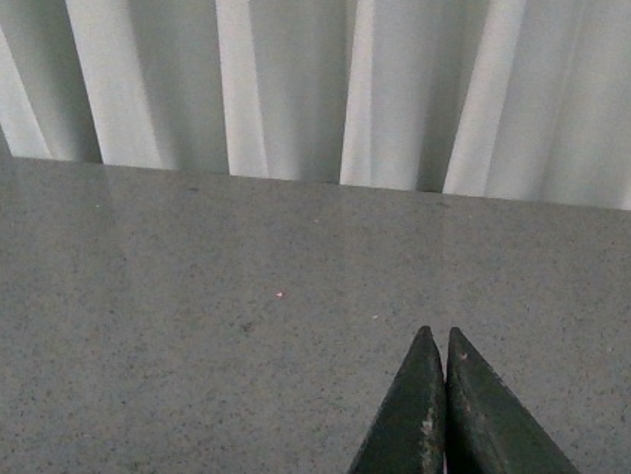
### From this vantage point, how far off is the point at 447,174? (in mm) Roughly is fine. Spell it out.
Six hundred fifty-eight millimetres.

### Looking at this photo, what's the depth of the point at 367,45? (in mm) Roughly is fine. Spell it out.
Five hundred sixty-eight millimetres.

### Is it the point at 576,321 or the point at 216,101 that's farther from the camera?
The point at 216,101.

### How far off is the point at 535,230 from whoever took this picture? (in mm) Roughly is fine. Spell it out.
Six hundred eight millimetres.

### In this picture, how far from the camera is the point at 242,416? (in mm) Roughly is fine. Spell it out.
Four hundred twenty-one millimetres.

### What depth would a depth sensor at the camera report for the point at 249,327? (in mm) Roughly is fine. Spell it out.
Four hundred ninety-seven millimetres.

